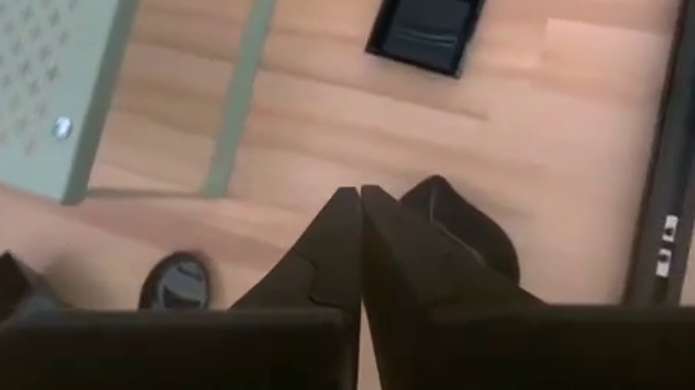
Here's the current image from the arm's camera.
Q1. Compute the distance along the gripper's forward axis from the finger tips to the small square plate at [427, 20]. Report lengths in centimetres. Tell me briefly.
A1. Something like 22.7 centimeters.

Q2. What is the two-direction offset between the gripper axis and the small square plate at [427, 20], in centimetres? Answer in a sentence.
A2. Shift 6.2 centimeters to the right and 0.6 centimeters up.

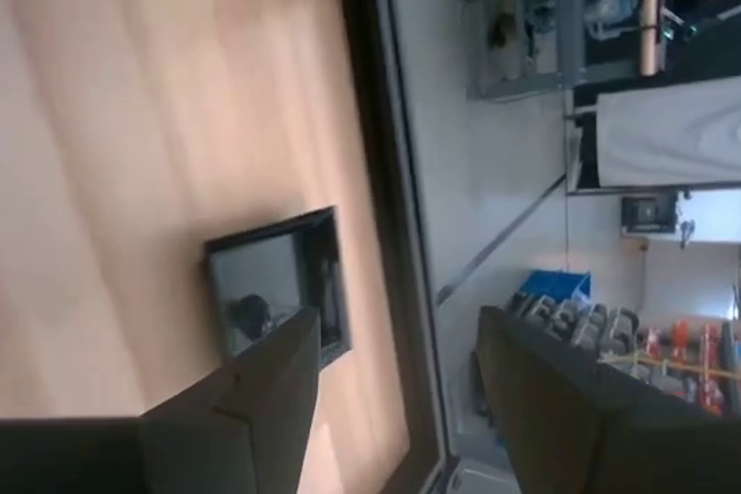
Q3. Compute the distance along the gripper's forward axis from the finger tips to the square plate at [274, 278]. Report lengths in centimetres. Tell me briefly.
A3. Something like 5.7 centimeters.

